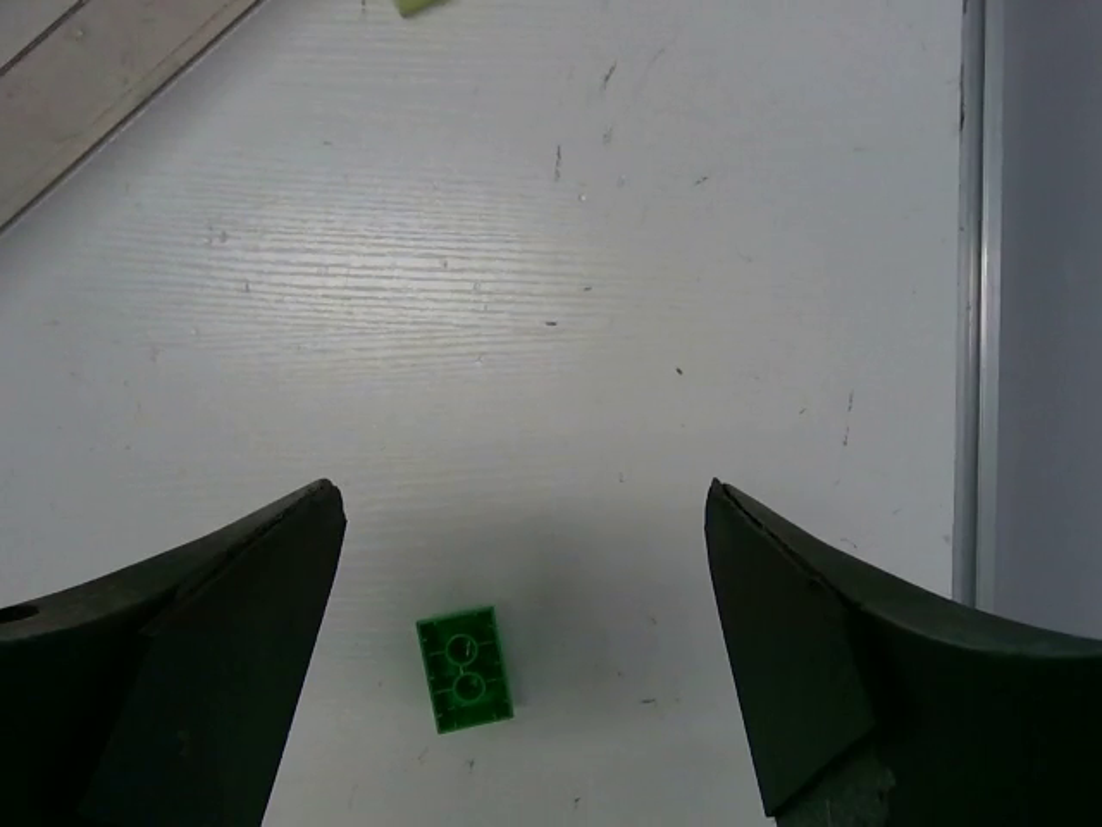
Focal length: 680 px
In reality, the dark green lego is 31 mm wide.
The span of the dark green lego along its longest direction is 48 mm.
